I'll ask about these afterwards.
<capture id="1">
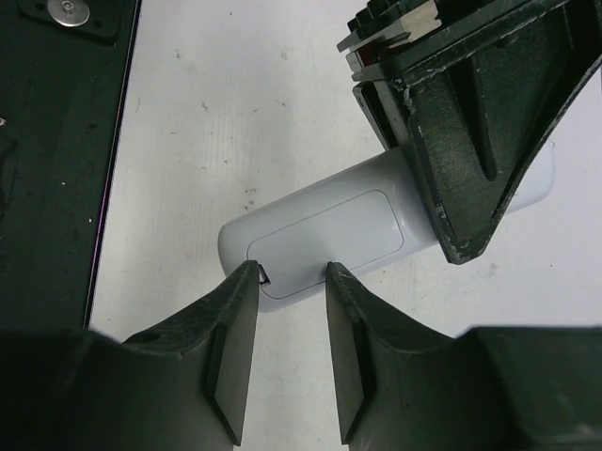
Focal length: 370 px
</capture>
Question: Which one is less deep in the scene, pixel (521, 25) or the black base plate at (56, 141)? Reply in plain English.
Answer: Pixel (521, 25) and the black base plate at (56, 141) differ in depth, and the closer of them is pixel (521, 25).

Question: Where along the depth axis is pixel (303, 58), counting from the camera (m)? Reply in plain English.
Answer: In this image, the depth of pixel (303, 58) is roughly 0.390 meters.

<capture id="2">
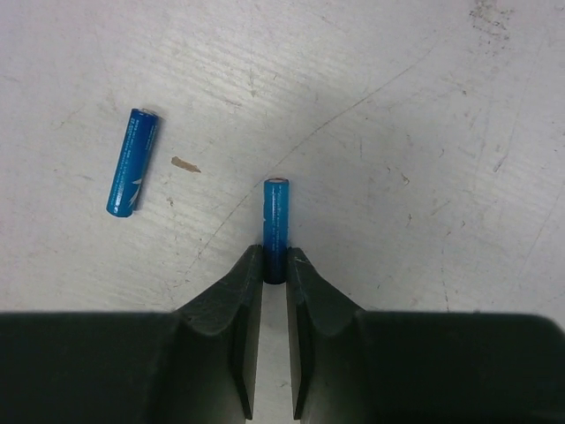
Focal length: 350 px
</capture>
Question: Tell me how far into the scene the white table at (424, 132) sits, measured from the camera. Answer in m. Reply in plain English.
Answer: In camera coordinates, the white table at (424, 132) has a depth of 0.139 meters.

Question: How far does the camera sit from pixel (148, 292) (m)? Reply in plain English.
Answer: The distance from the camera to pixel (148, 292) is 0.157 meters.

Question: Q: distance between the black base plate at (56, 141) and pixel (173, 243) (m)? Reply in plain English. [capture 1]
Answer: A string stretched from the black base plate at (56, 141) to pixel (173, 243) would measure 0.121 meters.

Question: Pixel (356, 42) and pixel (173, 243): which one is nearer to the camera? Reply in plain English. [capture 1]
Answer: For pixel (356, 42) versus pixel (173, 243), closer to the camera is pixel (356, 42).

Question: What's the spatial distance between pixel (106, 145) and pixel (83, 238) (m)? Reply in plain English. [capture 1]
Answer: The estimated distance from pixel (83, 238) to pixel (106, 145) is 0.079 meters.

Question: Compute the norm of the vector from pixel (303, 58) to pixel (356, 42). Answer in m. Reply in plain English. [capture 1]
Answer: Straight-line distance, pixel (303, 58) to pixel (356, 42): 0.293 meters.

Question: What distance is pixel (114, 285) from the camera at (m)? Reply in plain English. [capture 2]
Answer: The z-distance from the camera to pixel (114, 285) is 0.157 meters.

